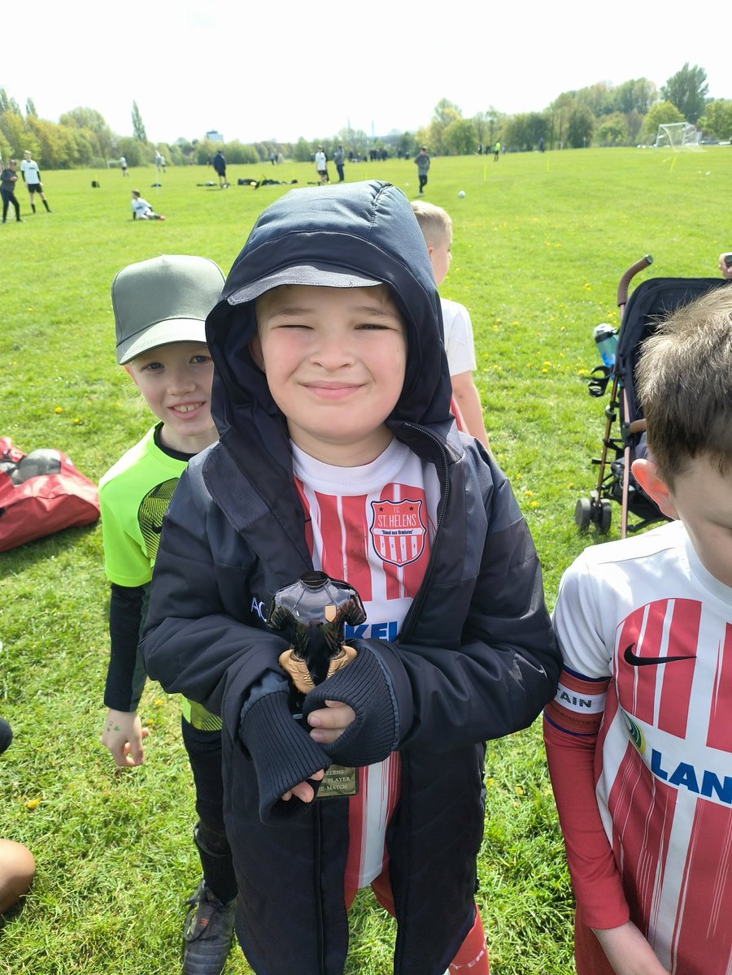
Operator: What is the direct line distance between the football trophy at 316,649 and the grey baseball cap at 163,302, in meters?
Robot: roughly 0.521 meters
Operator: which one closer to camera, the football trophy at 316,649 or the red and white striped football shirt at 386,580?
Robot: The football trophy is the nearer one.
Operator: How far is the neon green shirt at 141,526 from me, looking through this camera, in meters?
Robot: Roughly 0.881 meters.
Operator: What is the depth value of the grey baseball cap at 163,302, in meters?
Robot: Somewhere near 0.920 meters.
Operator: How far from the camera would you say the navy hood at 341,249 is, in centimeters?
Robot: The depth is 60.6 centimeters.
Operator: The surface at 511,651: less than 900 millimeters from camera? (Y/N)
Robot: Y
